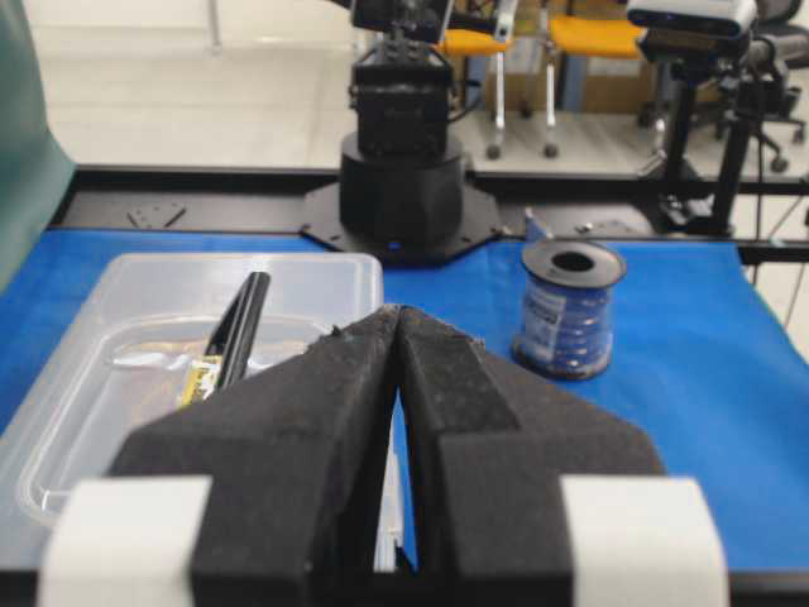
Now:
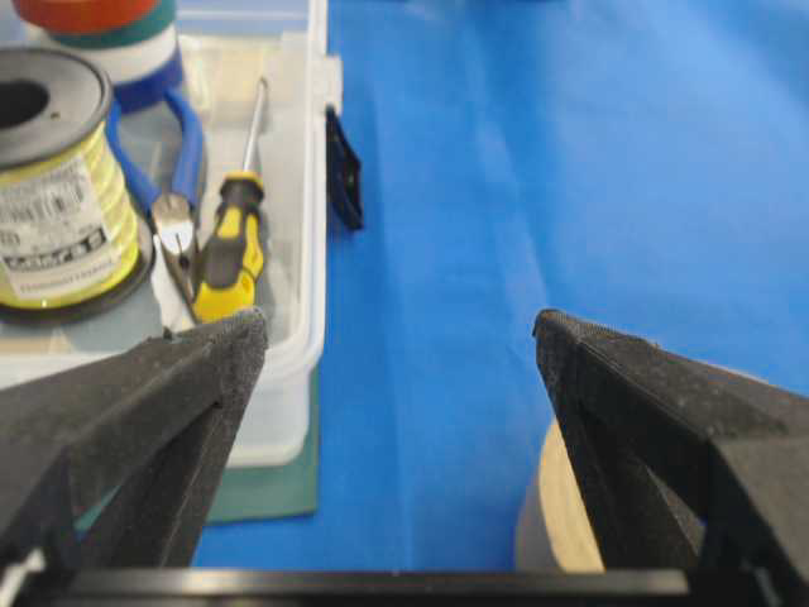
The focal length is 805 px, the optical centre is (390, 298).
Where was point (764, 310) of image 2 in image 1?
out of view
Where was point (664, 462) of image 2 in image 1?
on the gripper
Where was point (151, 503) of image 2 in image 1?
on the gripper
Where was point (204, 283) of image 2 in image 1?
out of view
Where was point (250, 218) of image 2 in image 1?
out of view
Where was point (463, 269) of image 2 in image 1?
out of view
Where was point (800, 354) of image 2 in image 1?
out of view
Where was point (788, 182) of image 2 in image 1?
out of view
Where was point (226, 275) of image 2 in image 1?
out of view
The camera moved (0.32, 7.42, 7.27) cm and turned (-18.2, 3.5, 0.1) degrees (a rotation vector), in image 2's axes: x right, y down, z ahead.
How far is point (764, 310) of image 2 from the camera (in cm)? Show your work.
Match in image 1: out of view, so can't triangulate
Estimated depth ≈ 37.3 cm
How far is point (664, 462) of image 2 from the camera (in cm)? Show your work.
Match in image 1: it moves with the camera, so can't triangulate
Estimated depth ≈ 10.3 cm
